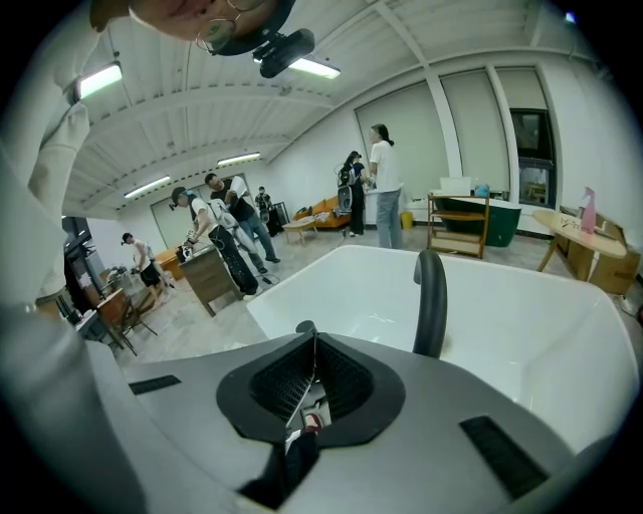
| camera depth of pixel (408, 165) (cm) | 228 |
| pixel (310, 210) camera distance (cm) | 423 |
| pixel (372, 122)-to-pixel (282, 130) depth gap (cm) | 78 |
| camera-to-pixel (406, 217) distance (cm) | 242 |
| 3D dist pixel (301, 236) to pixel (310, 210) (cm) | 135 |
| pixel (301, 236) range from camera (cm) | 323 |
